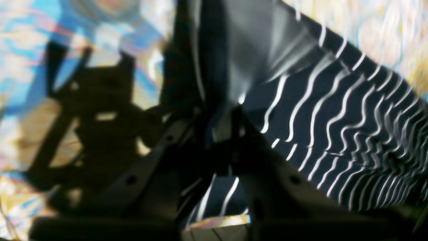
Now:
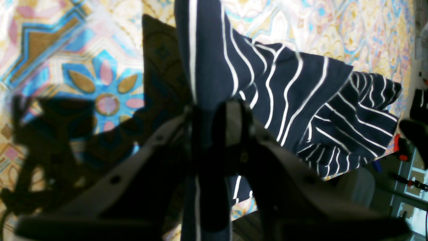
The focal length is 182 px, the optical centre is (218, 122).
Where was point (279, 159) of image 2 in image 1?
on the gripper
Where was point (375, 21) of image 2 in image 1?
out of view
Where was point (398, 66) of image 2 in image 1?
out of view
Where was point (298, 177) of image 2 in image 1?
on the gripper
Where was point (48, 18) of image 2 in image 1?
out of view
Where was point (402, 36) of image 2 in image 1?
out of view
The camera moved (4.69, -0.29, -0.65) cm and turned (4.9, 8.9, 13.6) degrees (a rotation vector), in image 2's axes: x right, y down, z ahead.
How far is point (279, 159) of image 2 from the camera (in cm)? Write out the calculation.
Match in image 1: it moves with the camera, so can't triangulate
Estimated depth ≈ 7.3 cm
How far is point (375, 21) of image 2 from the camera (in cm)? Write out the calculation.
Match in image 1: out of view, so can't triangulate
Estimated depth ≈ 44.3 cm
